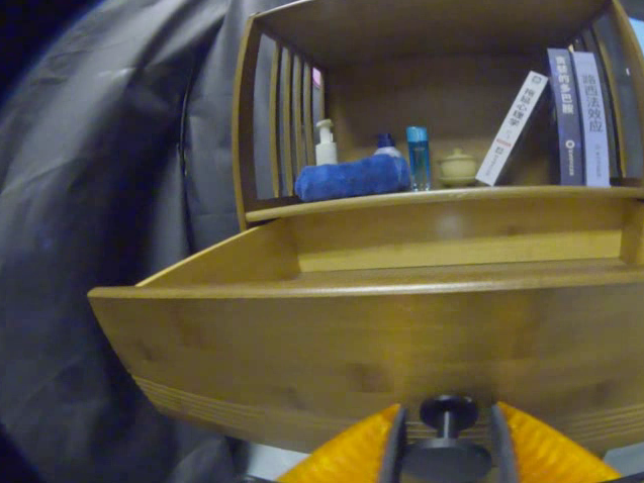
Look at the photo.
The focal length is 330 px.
**Question:** Could you estimate how far the blue cloth @ (352, 178) is from the camera?
**Answer:** Roughly 48.7 cm from the viewpoint.

**Question:** Looking at this photo, what's the depth of the black knob @ (448, 412)?
**Answer:** 12.5 cm from the camera.

**Question:** Estimate the distance that separates the black knob @ (448, 412) and pixel (189, 138).
**Answer:** ~86.9 cm

**Question:** Next, the distance between pixel (431, 367) and the blue cloth @ (352, 178).
**Answer:** About 39.5 cm.

**Question:** is pixel (343, 184) more distant from the lens than pixel (491, 126)
True or false?
**Answer:** False.

**Question:** please estimate depth for pixel (189, 138)
**Answer:** The camera is 77.5 cm from pixel (189, 138).

